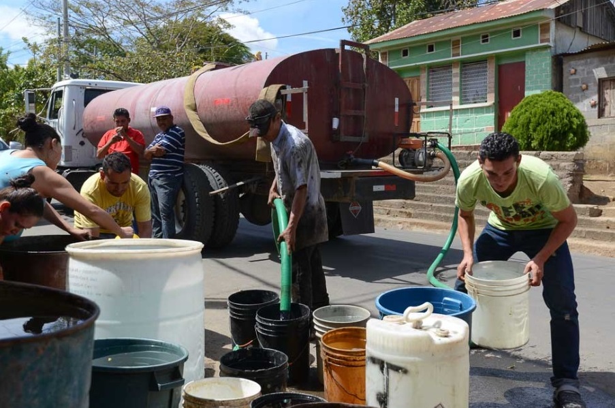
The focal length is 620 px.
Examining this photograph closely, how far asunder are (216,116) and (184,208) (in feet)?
4.88

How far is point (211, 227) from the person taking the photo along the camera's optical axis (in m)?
8.44

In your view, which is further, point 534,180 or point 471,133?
point 471,133

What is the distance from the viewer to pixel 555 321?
3627 millimetres

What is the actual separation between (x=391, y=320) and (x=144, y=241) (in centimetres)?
152

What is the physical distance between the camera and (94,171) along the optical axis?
11.7 metres

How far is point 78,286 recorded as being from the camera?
9.93ft

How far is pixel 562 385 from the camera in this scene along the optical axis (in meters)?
3.52

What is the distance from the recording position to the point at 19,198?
2893 mm

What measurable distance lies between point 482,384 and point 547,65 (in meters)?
15.1

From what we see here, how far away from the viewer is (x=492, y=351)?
15.2 feet

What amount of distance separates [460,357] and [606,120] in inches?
582

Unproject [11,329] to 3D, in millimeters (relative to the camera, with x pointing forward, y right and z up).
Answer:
(2215, -1063, -451)

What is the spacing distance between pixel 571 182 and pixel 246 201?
5646 millimetres

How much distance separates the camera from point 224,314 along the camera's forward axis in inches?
221

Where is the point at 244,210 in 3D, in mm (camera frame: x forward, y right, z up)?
(9344, -961, -93)

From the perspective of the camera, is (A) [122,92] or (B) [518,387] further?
(A) [122,92]

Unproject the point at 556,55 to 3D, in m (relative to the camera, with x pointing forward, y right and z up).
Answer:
(17.11, 6.90, 4.12)

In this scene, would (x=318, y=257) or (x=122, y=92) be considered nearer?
(x=318, y=257)

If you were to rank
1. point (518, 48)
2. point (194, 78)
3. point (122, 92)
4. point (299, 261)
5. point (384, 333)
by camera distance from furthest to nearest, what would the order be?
point (518, 48)
point (122, 92)
point (194, 78)
point (299, 261)
point (384, 333)

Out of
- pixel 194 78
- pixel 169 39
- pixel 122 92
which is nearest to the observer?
pixel 194 78

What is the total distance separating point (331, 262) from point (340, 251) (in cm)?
80

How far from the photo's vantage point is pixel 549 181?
137 inches
